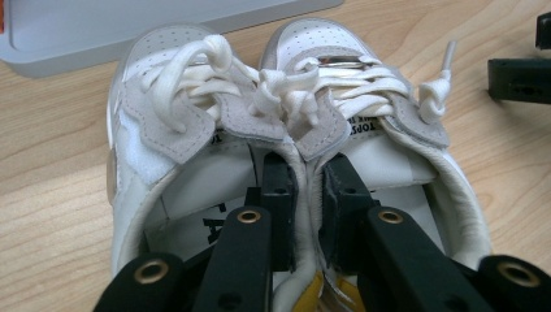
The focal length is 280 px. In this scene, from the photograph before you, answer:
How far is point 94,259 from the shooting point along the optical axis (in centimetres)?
13.1

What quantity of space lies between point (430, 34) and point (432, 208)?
0.154m

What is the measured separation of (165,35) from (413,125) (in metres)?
0.120

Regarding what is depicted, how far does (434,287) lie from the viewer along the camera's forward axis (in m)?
0.049

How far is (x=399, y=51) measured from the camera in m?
0.197

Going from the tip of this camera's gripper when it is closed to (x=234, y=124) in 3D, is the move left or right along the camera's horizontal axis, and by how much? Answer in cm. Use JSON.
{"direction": "left", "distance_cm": 2.2}

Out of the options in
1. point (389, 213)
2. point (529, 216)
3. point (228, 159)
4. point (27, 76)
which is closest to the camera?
point (389, 213)

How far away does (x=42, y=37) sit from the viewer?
0.583 feet

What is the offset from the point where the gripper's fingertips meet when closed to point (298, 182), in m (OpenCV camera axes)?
(-0.002, 0.001, -0.023)

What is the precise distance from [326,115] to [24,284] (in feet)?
0.495

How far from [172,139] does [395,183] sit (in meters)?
0.077

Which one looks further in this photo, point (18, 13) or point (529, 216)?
point (18, 13)

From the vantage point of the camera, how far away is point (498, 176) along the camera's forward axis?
0.159 meters

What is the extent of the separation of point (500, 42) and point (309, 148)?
0.689 ft

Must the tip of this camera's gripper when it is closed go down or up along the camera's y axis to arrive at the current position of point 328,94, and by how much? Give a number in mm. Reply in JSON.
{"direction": "up", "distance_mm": 29}

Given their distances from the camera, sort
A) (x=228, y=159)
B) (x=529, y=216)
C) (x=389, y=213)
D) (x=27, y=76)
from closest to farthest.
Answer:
(x=389, y=213), (x=228, y=159), (x=529, y=216), (x=27, y=76)

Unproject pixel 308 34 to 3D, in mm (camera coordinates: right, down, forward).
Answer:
(16, -61, 140)

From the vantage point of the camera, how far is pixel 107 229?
137mm

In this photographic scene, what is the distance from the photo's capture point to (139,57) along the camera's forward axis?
0.413ft

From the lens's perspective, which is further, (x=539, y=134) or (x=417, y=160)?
(x=539, y=134)

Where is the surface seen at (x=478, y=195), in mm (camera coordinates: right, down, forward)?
(112, 22, 154)

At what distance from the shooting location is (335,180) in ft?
0.270

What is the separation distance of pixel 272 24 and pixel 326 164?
0.493 ft

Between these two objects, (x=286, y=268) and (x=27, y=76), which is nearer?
(x=286, y=268)

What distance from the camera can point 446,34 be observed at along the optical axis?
207 millimetres

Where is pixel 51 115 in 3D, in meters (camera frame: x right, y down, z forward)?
(-0.130, -0.024, 0.163)

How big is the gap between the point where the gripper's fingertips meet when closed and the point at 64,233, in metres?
0.118
